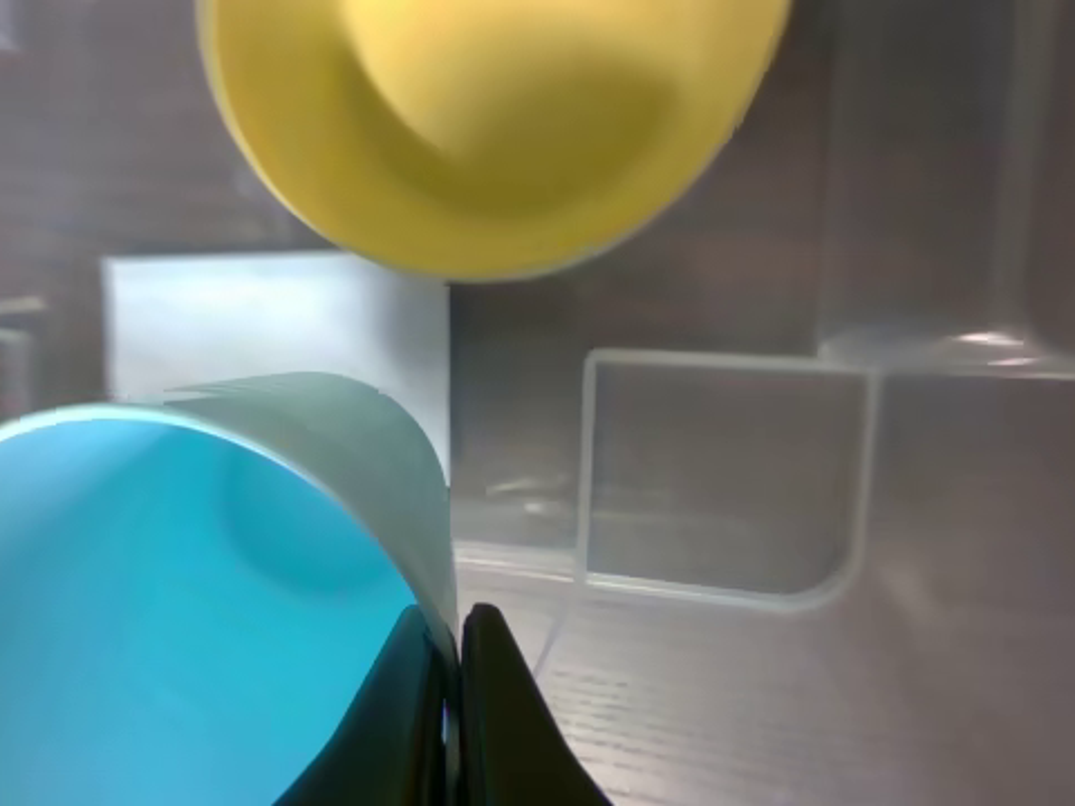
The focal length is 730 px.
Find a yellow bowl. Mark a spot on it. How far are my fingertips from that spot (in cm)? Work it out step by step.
Where the fingertips would meet: at (442, 666), depth ≈ 9.5 cm
Yellow bowl: at (473, 133), depth ≈ 19.0 cm
Ahead = object depth - fingertip depth = 19.0 - 9.5 = 9.5 cm
Right of the fingertips ≈ 0.8 cm
Down from the fingertips ≈ -10.5 cm
Total distance = √(ahead² + right² + down²) = √(9.5² + 0.8² + (-10.5)²) = 14.2 cm
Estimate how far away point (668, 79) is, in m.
0.166
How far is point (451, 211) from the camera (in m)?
0.184
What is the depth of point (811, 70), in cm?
18.8
